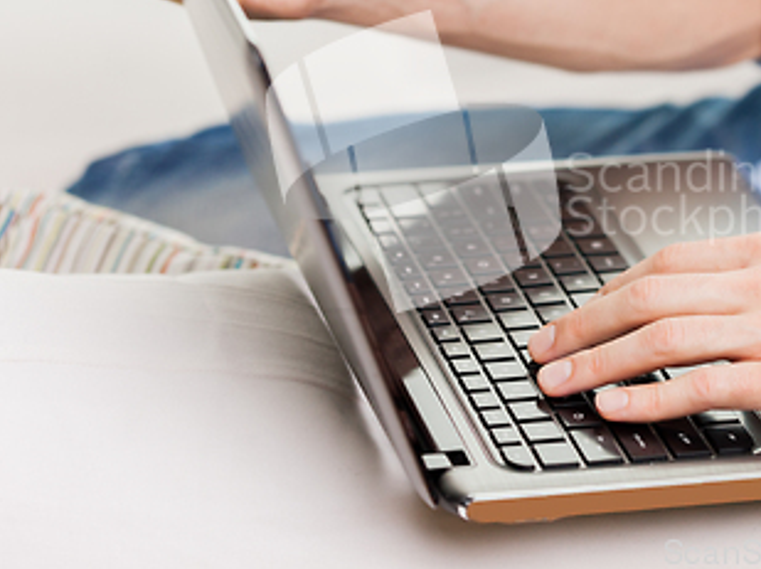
### Give me the difference in range between the laptop keyboard at column 508, row 311 and the laptop lid at column 279, row 156, the first being farther. (Unit: cm)
9.8 cm

### Estimate how far from the lens the denim jeans at column 240, row 208 is. (Unit: cm)
87.8 cm

### What is the depth value of the surface at column 222, row 190? (Unit: cm)
89.7 cm

### Find the depth of the surface at column 683, row 447. (Unit: cm)
56.4 cm

### Let me know the depth of the surface at column 126, row 321. (Unit: cm)
61.7 cm

